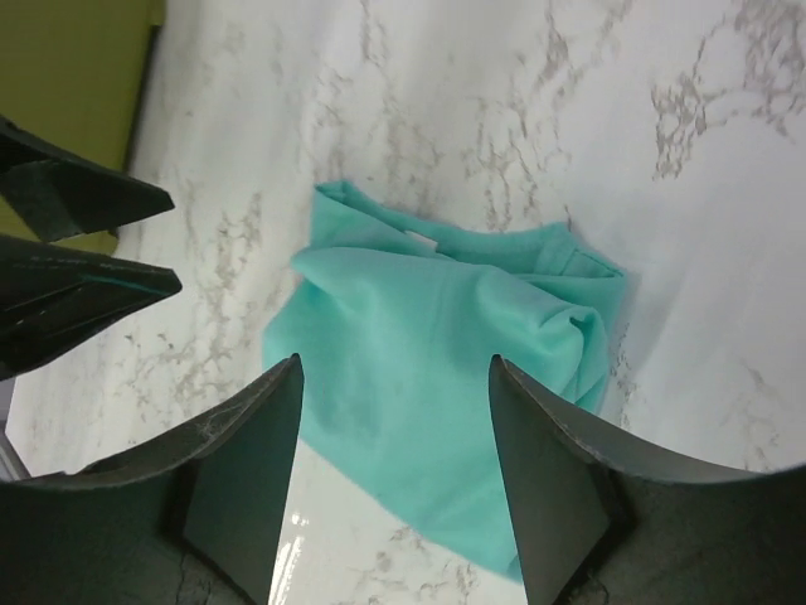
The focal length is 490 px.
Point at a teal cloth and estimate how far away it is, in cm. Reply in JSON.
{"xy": [396, 322], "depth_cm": 26.7}
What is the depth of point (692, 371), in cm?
23.5
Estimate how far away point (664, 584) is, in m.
0.058
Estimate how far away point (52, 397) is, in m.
0.652
